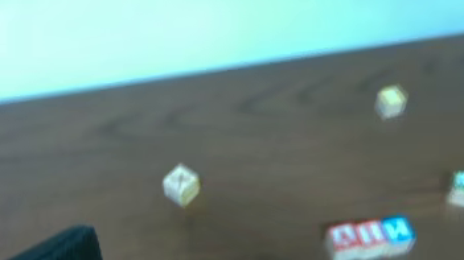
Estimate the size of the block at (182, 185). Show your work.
Real span ≈ 4.1 cm
Edge pixels: (169, 172), (193, 197)
Apparent span = sqrt((193 - 169)^2 + (197 - 172)^2) = 35 px
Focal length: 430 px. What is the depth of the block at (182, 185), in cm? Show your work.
Distance from the camera = focal length * real span / apparent span = 430 * 4.1 / 35 = 50.4 cm
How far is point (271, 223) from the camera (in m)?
0.507
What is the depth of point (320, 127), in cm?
62.7
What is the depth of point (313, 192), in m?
0.544
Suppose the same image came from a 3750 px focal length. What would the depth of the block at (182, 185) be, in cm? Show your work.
Distance from the camera = focal length * real span / apparent span = 3750 * 4.1 / 35 = 439.3 cm
